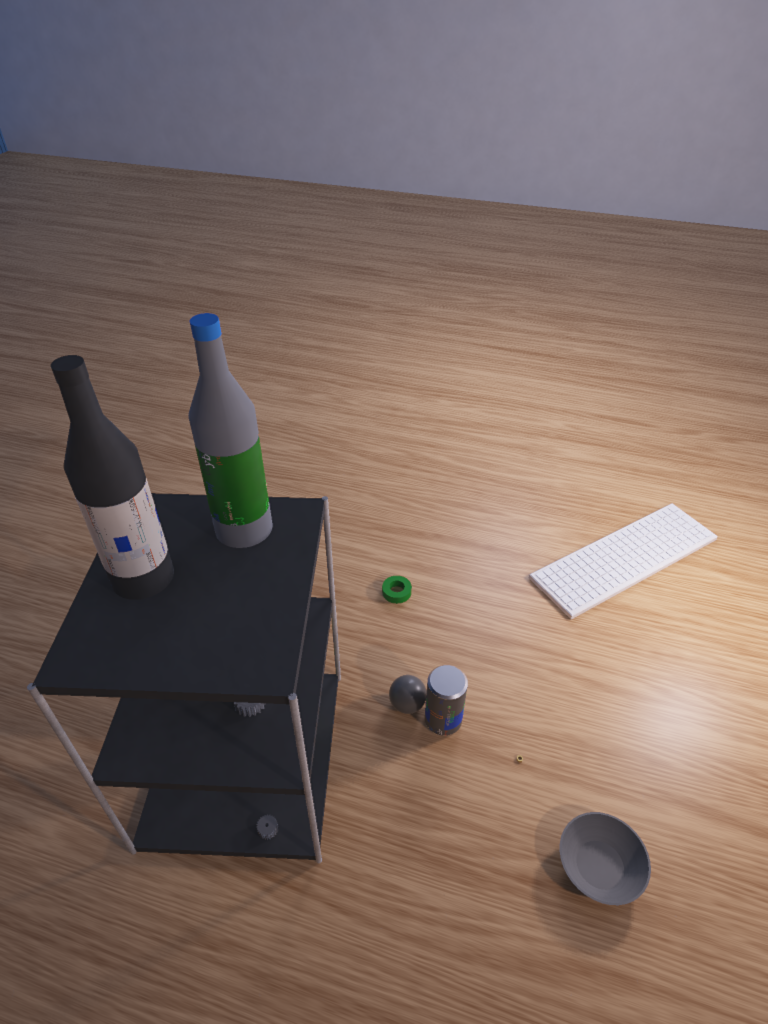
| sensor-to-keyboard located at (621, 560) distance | 1.46 meters. |
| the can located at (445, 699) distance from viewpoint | 1.10 meters. |
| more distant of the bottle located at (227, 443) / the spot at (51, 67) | The spot at (51, 67). |
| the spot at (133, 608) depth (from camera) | 0.81 meters. |
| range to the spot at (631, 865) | 1.01 meters. |
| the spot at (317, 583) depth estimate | 1.43 meters. |
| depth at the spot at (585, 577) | 1.42 meters. |
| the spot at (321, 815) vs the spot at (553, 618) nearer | The spot at (321, 815). |
